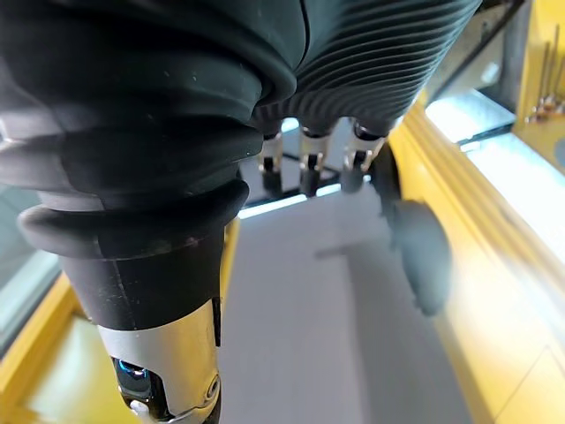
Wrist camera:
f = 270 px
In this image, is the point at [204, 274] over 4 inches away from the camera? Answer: No
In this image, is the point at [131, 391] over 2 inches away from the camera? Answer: Yes
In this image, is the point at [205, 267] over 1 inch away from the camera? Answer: Yes
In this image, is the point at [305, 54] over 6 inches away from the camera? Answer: No
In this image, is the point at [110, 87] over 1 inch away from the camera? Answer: Yes
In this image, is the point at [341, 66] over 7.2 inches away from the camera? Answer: No
